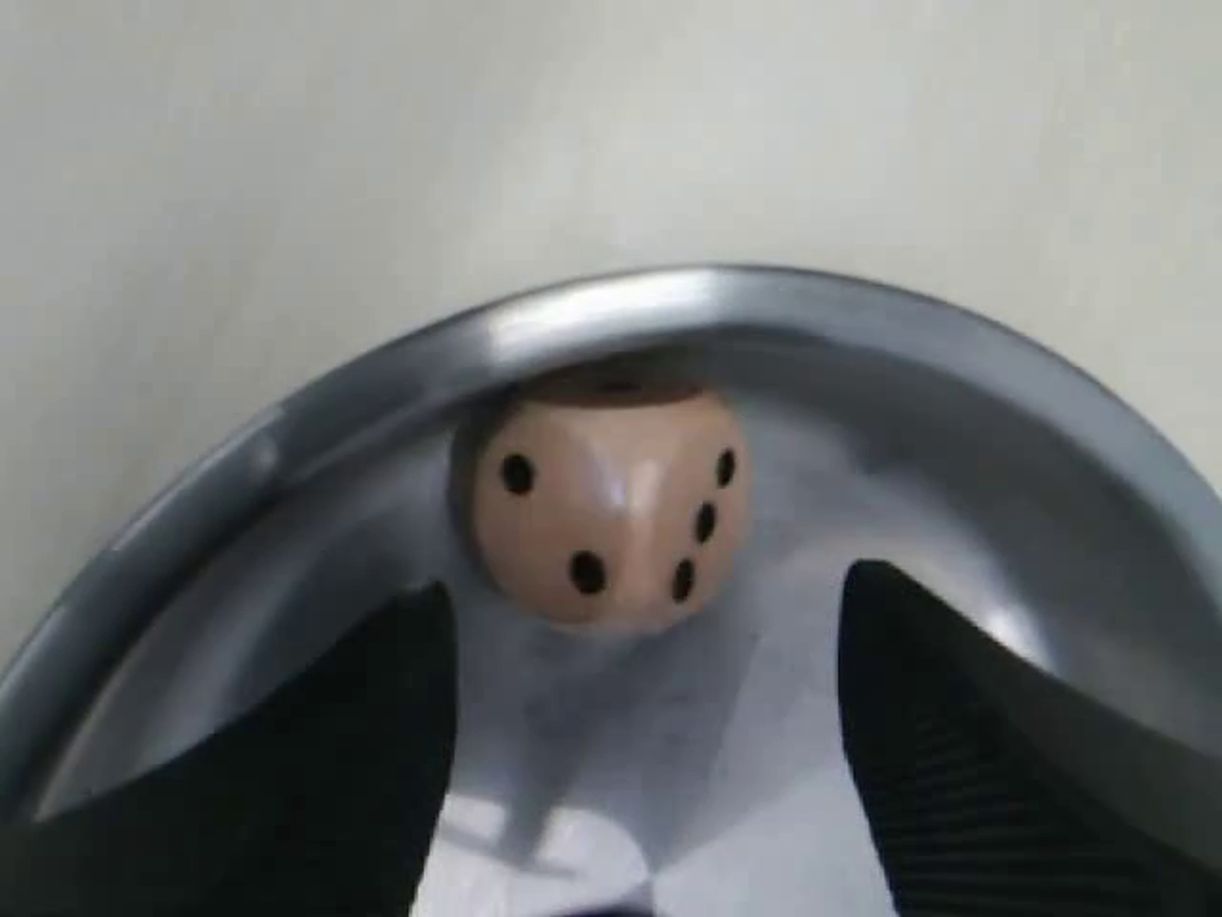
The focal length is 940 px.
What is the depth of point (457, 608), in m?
0.141
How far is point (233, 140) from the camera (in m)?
0.136
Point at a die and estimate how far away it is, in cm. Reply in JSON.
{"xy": [613, 478], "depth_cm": 11.9}
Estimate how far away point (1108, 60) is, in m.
0.172
